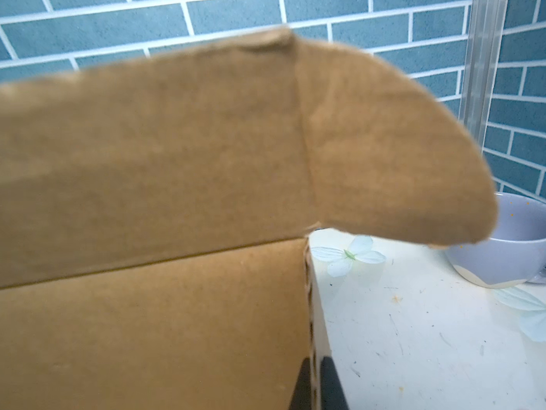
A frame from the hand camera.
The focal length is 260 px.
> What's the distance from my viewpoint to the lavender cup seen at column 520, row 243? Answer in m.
About 0.219 m
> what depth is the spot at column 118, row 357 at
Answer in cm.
About 13.9 cm
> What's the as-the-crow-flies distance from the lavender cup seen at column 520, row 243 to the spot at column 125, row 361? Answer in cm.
About 32.5 cm
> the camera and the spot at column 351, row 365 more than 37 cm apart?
No
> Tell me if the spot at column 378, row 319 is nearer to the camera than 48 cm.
Yes
